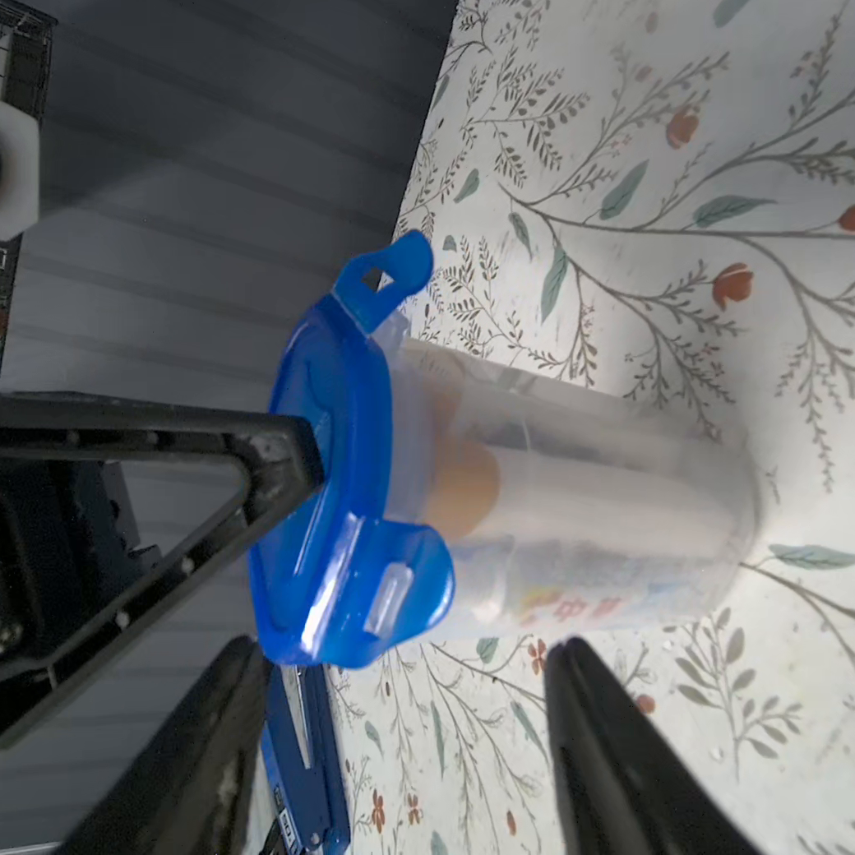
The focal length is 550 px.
Q1. How far does the white tan-capped bottle near (468,483) sit from the gripper fingertips? No need to be exact. Don't use digits.
A1. Four centimetres.

